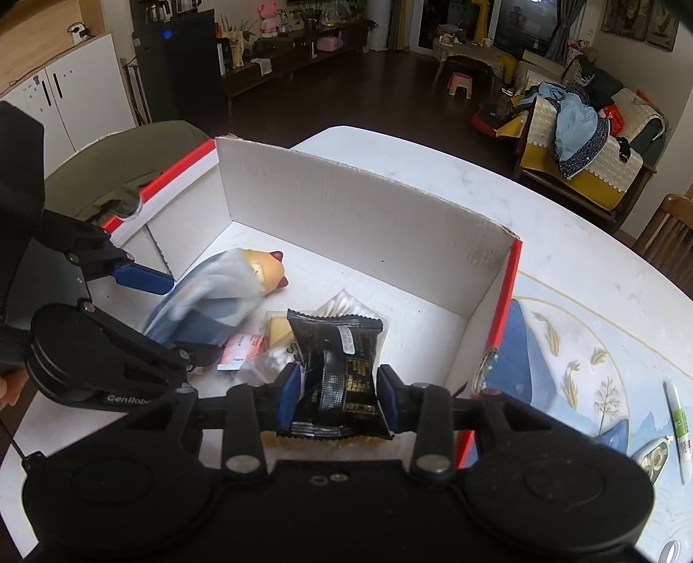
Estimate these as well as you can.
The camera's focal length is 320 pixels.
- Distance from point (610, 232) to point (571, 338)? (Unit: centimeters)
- 183.9 cm
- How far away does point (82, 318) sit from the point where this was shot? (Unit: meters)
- 0.114 m
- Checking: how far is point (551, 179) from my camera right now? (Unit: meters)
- 1.479 m
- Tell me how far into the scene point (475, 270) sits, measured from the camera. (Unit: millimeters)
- 235 mm
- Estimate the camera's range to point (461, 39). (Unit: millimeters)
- 2569 mm
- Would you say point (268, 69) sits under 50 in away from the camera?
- no
